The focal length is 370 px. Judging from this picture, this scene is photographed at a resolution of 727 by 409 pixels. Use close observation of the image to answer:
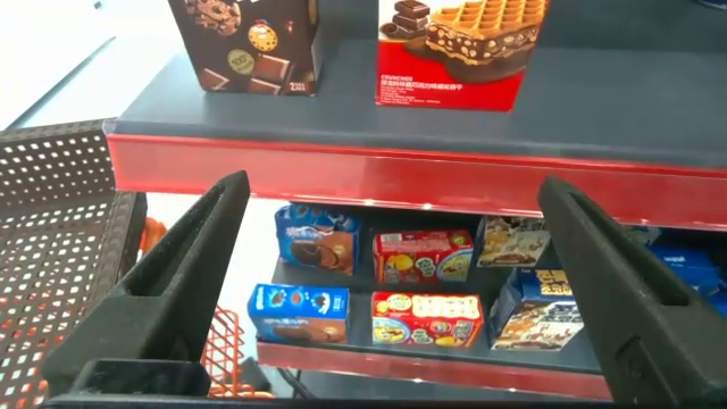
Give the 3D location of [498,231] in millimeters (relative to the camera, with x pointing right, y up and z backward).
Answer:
(204, -34, -562)

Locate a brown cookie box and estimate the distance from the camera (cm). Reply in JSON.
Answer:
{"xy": [245, 46], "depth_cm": 24.5}

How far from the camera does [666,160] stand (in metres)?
0.233

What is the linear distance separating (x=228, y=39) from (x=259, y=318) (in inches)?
14.77

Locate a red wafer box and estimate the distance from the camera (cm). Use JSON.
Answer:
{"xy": [461, 51], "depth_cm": 22.3}

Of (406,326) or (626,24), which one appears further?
(406,326)

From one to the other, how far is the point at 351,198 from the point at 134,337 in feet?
0.633

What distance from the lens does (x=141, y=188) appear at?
0.266m

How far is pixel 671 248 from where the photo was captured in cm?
50.7

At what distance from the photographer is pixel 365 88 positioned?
0.274m

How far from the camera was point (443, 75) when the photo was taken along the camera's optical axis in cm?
23.7

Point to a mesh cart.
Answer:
(57,227)

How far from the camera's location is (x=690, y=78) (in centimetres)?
28.8

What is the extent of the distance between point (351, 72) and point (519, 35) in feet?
0.409

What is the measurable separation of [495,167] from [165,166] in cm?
22.3

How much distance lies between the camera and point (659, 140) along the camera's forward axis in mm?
241

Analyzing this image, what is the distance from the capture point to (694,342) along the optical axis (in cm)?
6.9

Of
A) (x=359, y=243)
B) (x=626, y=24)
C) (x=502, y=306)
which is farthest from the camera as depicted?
(x=359, y=243)

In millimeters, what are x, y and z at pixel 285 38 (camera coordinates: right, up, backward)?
(-50, 110, -239)

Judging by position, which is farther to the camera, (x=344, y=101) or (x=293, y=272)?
(x=293, y=272)
